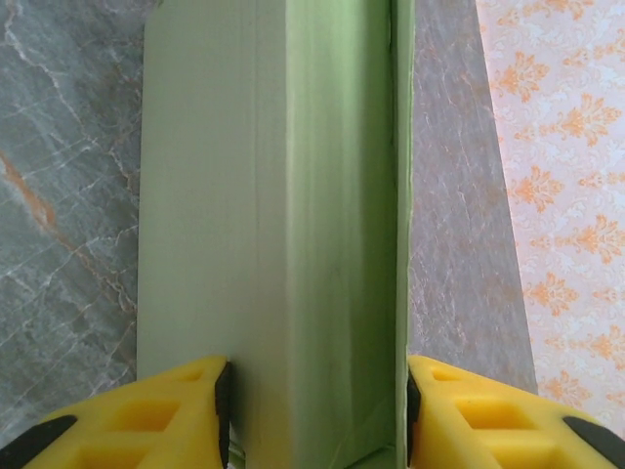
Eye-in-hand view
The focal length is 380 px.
Let me know the depth of the nearly formed paper box near [274, 195]. Tell me briefly.
=> 8.3 centimeters, roughly.
Need the farther of the surface at [568, 332] and the surface at [35, 90] from the camera. Answer in a sentence.
=> The surface at [568, 332] sits farther back.
in the picture how much farther away the surface at [432, 227] is than the surface at [388, 49]
Answer in a sentence.
=> It's 24.7 centimeters farther away.
Please compute the straight-line distance between the surface at [440, 89] and the nearly formed paper box near [274, 195]. Tell me briefly.
=> Straight line: 34.6 centimeters.
i need the depth for the surface at [70, 64]
Answer in a sentence.
=> The surface at [70, 64] sits about 13.8 centimeters away.
